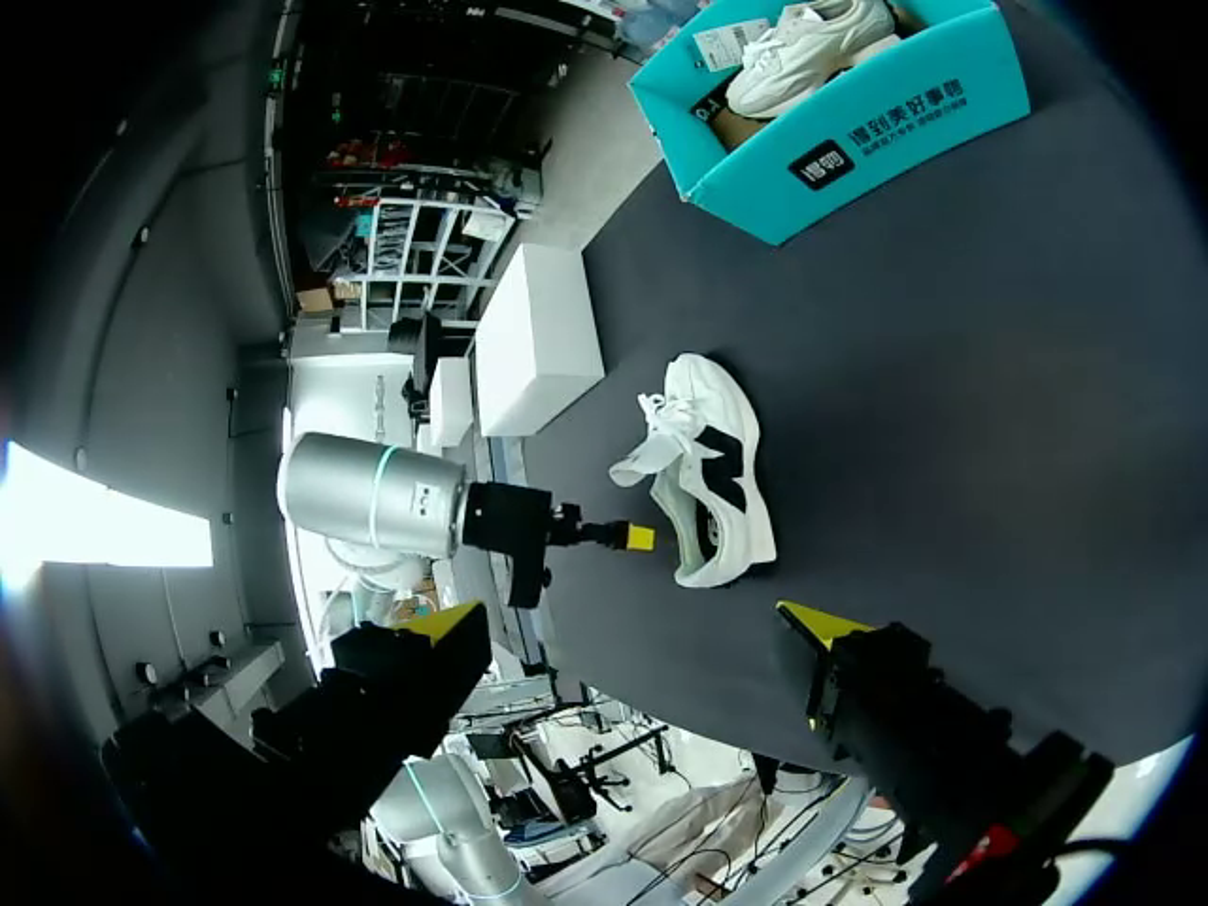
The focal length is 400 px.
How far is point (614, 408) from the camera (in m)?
0.709
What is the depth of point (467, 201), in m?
2.663
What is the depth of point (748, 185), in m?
0.301
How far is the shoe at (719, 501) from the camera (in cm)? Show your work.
True span ≈ 25.0 cm
Endpoints: (651, 395), (760, 565)
Apparent span = sqrt((760 - 651)^2 + (565 - 395)^2) = 202 px
Distance from the camera = focal length * true span / apparent span = 400 * 25.0 / 202 = 49.5 cm
